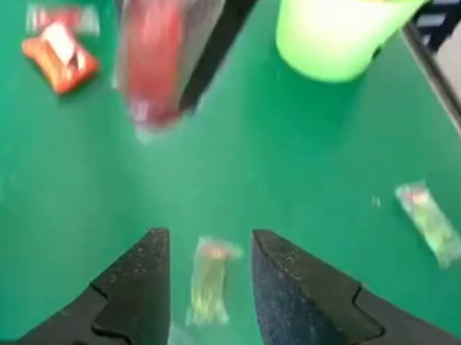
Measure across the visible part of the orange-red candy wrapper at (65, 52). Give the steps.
Physical size ≈ 4.7 cm
Edges: (42, 71), (78, 42)
Apparent size = √((78 - 42)² + (71 - 42)²) = 46 px
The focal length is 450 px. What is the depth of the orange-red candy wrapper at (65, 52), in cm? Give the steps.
Depth = focal length · physical size / apparent size = 450 · 4.7 / 46 = 46.0 cm
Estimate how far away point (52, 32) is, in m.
0.467
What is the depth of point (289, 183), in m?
0.414
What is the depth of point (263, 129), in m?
0.444
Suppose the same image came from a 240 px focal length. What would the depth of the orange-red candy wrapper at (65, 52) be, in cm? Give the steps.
Depth = focal length · physical size / apparent size = 240 · 4.7 / 46 = 24.5 cm
